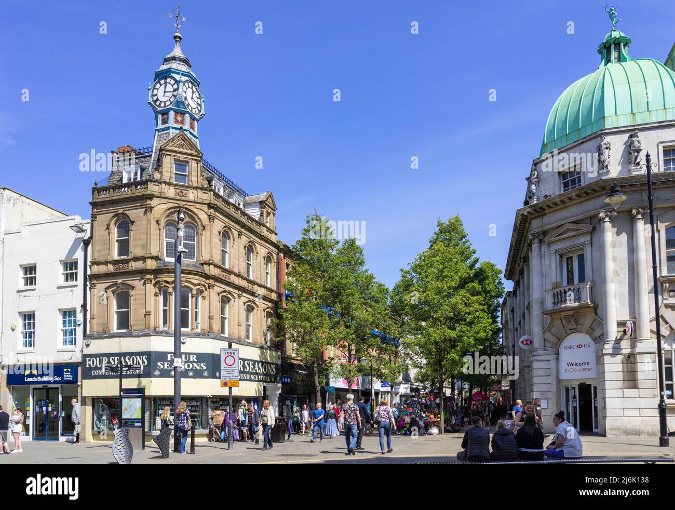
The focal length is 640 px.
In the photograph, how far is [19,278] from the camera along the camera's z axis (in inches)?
1340

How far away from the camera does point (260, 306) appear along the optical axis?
131 ft

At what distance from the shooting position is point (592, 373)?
3008cm

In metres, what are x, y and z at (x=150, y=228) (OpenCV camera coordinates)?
(-9.06, -1.30, 31.06)

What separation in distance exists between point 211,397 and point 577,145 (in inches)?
885

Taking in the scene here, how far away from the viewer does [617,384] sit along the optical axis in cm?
2834

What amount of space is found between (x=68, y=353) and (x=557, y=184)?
1043 inches

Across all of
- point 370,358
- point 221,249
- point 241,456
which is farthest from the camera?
point 370,358

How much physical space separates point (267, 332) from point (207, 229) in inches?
401

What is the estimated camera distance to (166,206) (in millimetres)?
31625

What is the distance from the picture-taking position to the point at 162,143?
1387 inches

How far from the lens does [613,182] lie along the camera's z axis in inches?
1153

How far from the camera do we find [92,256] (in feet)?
105

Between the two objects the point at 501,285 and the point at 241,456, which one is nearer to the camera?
the point at 241,456

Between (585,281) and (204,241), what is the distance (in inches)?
746

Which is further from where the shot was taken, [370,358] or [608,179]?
[370,358]

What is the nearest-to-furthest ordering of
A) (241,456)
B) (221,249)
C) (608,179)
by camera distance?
(241,456)
(608,179)
(221,249)

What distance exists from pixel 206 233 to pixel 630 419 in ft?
71.5

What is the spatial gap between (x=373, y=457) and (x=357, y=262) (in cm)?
2188

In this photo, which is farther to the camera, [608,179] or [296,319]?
[296,319]

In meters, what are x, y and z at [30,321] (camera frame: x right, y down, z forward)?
(-16.08, 3.47, 33.50)

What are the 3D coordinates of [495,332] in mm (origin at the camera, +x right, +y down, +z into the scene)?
(11362, 5597, 46125)

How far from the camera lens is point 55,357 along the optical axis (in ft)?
105
